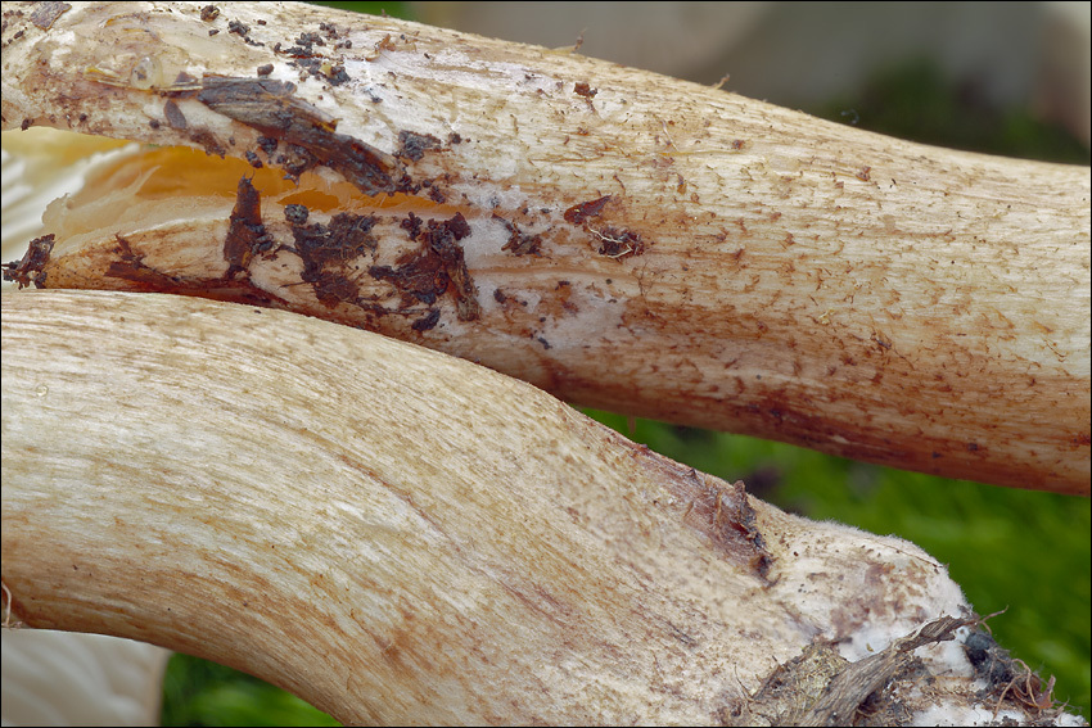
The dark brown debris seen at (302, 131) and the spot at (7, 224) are 31 mm apart.
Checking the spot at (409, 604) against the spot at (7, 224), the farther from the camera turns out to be the spot at (7, 224).
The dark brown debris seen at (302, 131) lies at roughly 63 mm from the camera.
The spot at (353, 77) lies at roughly 65 mm from the camera.
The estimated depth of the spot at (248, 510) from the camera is 58 mm.
